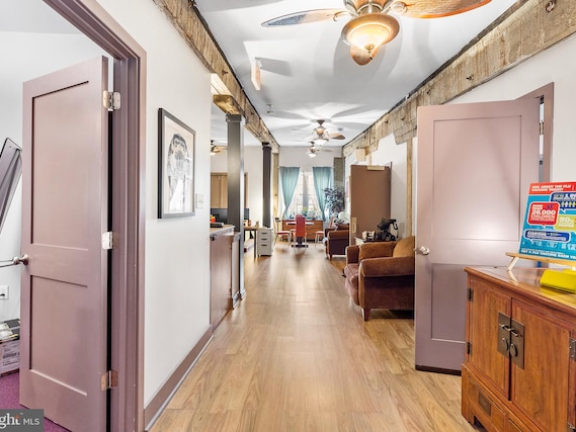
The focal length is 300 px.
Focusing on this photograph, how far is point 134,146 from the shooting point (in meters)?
1.66

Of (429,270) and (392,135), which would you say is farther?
(392,135)

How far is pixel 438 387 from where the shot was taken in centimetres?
214

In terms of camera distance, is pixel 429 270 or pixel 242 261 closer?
pixel 429 270

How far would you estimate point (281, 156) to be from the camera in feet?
31.7

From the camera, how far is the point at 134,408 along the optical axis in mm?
1666

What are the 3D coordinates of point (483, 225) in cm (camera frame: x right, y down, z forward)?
(148, 7, 224)

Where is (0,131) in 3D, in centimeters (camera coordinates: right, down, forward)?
(-253, -75, 276)

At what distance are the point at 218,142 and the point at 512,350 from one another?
28.5 feet

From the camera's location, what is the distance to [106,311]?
5.50 feet

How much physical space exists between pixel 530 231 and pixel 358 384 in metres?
1.50

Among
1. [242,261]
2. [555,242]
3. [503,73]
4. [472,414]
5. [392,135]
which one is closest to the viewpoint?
[555,242]

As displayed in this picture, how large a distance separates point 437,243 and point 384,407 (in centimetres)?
122

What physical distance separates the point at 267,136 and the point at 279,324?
4.53m

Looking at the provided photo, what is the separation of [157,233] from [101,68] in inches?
37.0

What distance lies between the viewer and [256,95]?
14.9 feet

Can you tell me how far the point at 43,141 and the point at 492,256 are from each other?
3104mm

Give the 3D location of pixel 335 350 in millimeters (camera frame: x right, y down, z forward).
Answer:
(429, 1201, 2692)

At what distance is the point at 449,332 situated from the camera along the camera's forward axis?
7.66 ft

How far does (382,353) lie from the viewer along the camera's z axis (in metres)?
2.64

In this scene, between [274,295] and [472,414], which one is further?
[274,295]

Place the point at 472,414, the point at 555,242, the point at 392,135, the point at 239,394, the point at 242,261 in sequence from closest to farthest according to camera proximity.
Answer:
the point at 555,242, the point at 472,414, the point at 239,394, the point at 242,261, the point at 392,135

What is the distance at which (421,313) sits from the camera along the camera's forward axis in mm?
2364
